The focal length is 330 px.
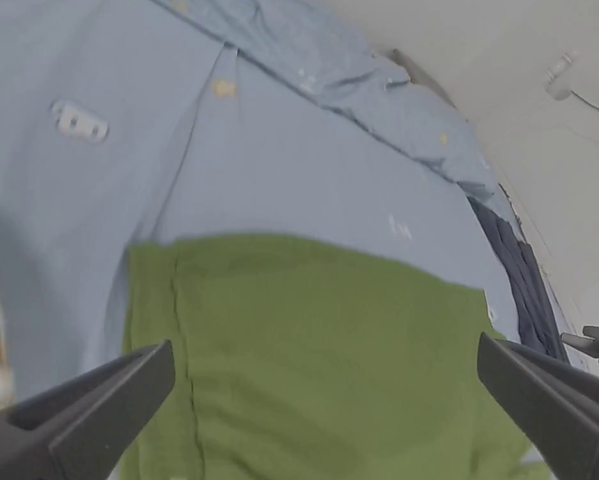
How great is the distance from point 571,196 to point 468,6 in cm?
107.1

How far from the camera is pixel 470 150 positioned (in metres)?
0.77

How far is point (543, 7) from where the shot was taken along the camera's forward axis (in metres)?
1.08

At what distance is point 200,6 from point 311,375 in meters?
0.50

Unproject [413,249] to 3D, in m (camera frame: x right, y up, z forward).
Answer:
(0.157, -0.016, 0.448)

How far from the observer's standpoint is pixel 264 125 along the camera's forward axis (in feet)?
1.27

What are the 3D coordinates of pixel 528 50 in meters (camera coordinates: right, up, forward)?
(1.038, 0.822, 1.129)

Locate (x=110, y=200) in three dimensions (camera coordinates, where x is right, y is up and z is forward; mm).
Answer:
(-134, 24, 219)

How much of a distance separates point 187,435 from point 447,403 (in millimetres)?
239

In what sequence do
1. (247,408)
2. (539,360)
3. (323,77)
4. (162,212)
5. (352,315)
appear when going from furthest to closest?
(323,77) > (352,315) > (162,212) > (247,408) > (539,360)

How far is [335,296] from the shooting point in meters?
0.29

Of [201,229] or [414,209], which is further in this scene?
[414,209]

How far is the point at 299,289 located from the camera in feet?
0.89

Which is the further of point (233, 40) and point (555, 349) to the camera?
point (555, 349)

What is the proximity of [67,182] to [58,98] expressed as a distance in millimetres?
85

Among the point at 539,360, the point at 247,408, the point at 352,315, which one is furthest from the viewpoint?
the point at 352,315

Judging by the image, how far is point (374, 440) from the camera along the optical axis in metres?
0.23

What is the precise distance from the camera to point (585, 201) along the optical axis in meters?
0.81

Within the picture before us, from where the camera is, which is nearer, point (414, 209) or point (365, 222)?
point (365, 222)

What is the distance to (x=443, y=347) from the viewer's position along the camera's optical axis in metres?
0.33

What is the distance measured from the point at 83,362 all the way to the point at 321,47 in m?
0.56

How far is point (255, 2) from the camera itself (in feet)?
1.46

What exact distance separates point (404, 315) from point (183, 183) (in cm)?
24.3
